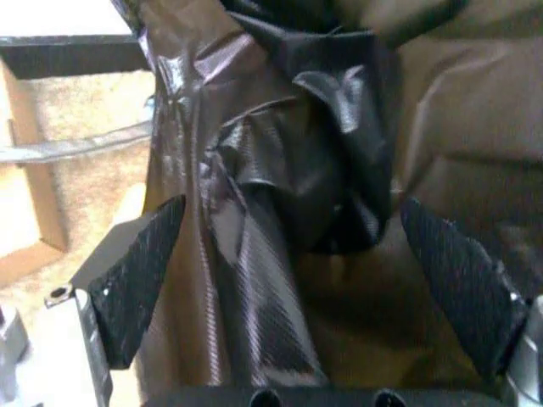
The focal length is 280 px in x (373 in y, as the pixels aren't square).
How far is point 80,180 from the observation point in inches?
13.68

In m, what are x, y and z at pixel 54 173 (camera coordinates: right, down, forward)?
(-0.274, -0.032, 0.342)

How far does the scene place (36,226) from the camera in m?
0.288

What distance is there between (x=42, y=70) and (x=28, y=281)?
0.210 metres

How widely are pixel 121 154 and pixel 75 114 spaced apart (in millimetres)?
75

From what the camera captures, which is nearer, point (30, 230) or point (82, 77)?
point (30, 230)

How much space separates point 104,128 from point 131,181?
0.071m

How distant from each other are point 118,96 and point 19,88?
0.382 feet

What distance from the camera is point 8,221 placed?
0.273m

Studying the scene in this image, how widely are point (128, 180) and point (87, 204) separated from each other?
5.2 centimetres

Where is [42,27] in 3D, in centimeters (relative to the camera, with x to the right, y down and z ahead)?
(-27.7, -16.3, 32.6)

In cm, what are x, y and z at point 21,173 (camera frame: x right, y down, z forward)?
(-27.2, -2.7, 29.4)

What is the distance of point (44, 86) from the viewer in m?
0.368

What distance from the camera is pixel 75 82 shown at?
378 mm

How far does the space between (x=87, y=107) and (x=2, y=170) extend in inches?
4.79

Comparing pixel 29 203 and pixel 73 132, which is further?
pixel 73 132

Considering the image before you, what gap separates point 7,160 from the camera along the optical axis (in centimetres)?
28.3

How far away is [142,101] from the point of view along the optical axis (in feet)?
1.284

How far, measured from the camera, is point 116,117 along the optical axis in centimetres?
37.8

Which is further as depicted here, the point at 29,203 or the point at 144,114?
the point at 144,114

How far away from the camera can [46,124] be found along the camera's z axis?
35.8 cm
